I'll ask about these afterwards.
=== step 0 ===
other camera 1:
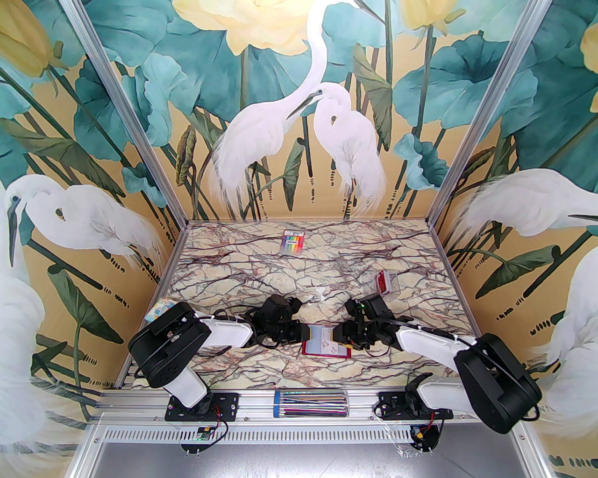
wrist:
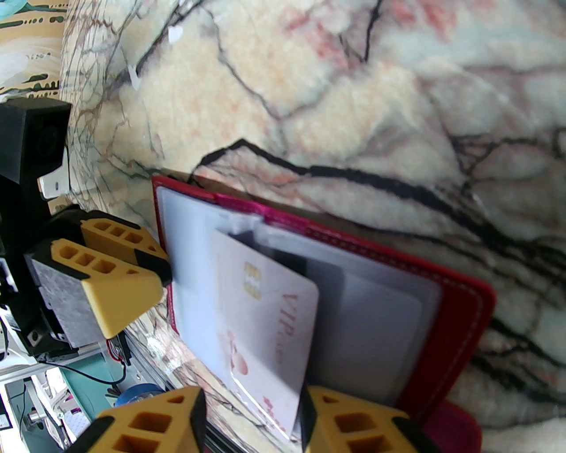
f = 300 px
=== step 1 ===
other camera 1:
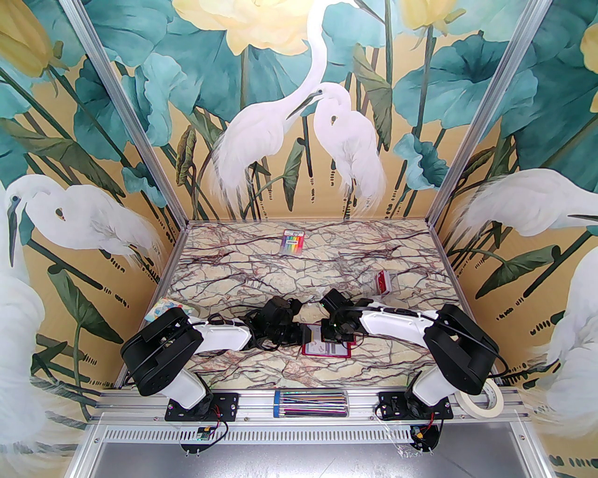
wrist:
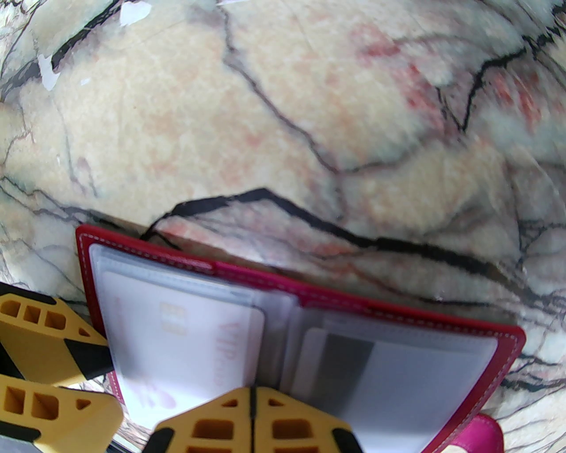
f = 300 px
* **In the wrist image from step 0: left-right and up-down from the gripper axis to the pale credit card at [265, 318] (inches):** right: 0.0, up: 0.4
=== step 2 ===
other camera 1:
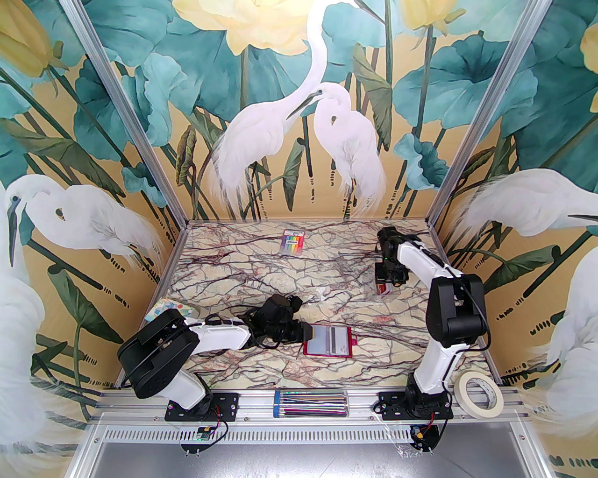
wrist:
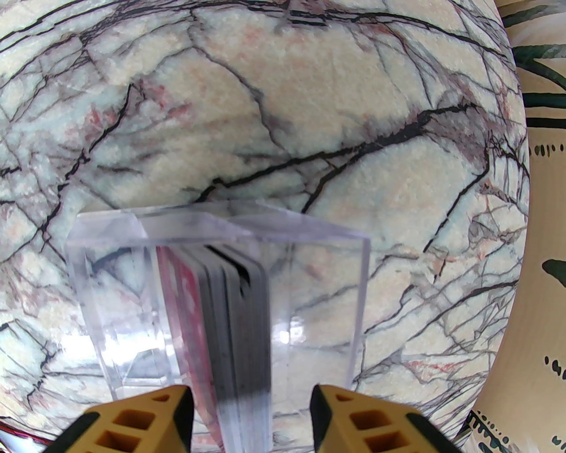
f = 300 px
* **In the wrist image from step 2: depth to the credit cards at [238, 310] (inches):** 3.1
